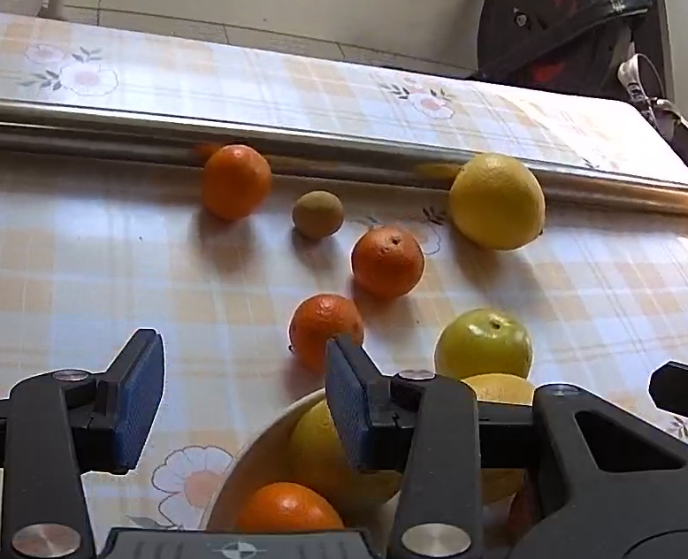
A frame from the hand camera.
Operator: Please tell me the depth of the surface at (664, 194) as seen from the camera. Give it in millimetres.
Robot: 521 millimetres
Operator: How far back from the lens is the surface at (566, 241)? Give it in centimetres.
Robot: 45.5 centimetres
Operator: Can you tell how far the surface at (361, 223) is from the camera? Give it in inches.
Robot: 15.3 inches
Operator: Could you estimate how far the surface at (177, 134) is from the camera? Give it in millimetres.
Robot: 342 millimetres
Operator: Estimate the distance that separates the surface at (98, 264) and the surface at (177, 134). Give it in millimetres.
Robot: 88 millimetres
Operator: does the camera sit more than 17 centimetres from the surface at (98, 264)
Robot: Yes
